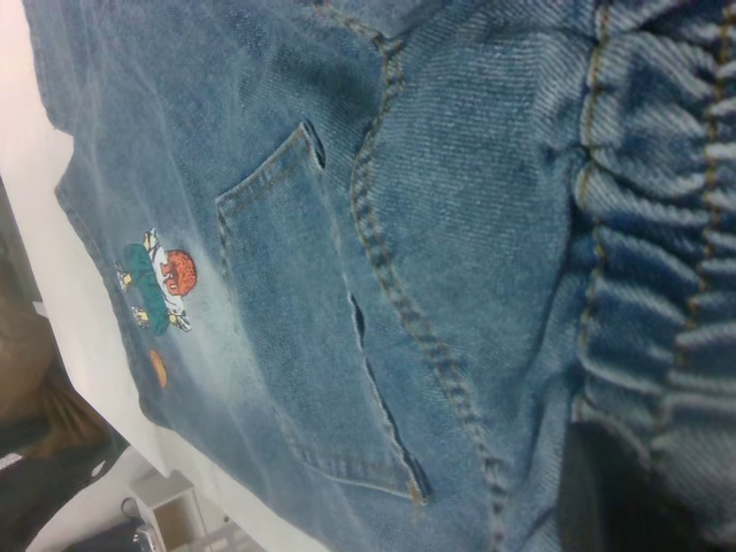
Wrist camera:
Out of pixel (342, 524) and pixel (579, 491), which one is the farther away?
Pixel (342, 524)
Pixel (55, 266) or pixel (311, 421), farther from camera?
Pixel (55, 266)
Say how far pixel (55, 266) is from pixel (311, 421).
About 54.0 centimetres
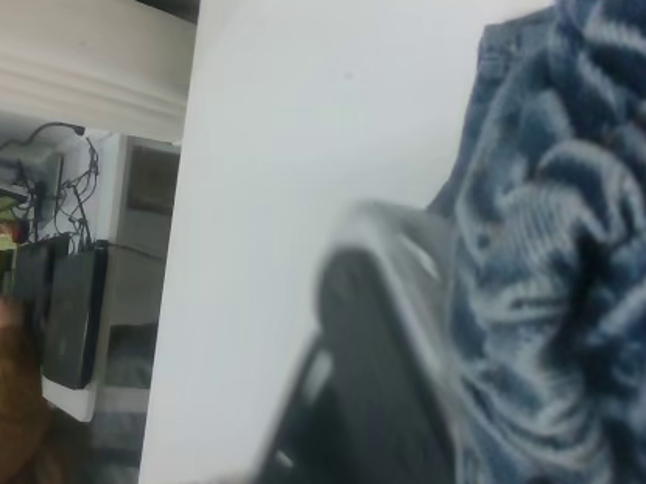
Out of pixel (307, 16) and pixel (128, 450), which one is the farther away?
Pixel (128, 450)
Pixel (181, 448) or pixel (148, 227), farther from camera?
Pixel (148, 227)
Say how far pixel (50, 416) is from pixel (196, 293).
About 129.0 centimetres
